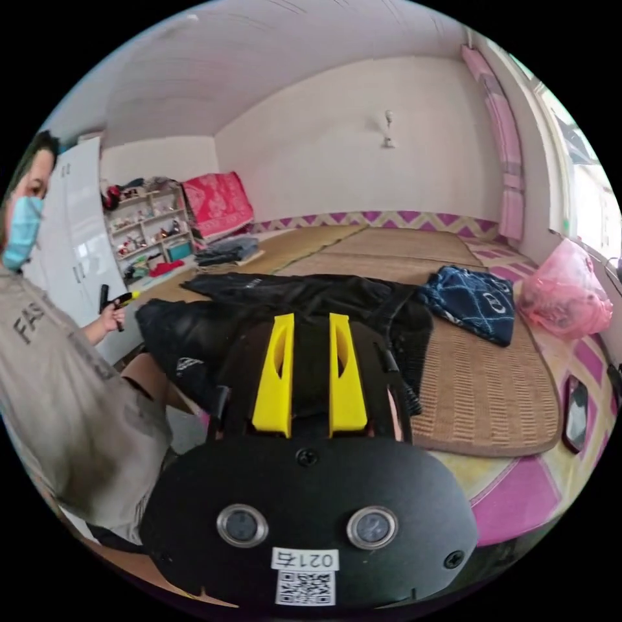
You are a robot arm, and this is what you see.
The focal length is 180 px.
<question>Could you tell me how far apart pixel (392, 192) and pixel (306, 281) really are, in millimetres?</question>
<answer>about 1910 millimetres</answer>
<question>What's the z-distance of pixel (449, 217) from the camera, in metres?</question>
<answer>about 1.532 metres</answer>
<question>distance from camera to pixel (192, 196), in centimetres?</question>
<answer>about 220.3 centimetres</answer>
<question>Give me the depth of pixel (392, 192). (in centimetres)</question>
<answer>about 174.0 centimetres</answer>
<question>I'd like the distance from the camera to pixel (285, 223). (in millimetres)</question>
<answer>about 2717 millimetres</answer>
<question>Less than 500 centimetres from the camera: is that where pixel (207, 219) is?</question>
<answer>yes</answer>
